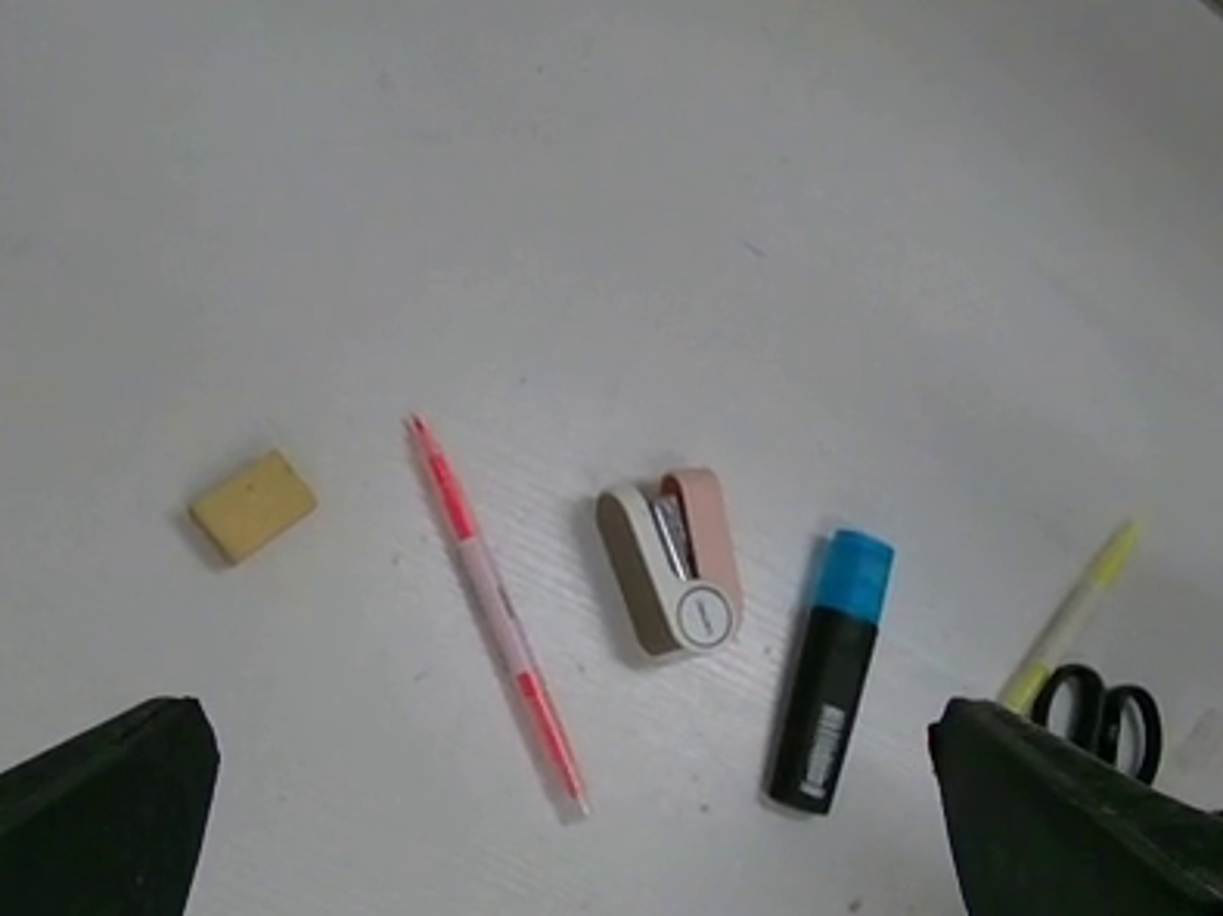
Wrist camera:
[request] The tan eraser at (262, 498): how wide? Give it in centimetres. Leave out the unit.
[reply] 3.1
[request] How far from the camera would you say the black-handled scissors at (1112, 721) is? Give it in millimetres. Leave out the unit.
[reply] 498
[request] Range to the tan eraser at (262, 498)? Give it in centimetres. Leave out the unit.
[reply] 37.5
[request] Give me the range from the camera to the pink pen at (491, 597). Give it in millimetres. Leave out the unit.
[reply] 406
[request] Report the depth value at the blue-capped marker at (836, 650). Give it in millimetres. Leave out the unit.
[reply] 443
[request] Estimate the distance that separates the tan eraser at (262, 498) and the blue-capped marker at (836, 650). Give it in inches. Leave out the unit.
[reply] 8.2
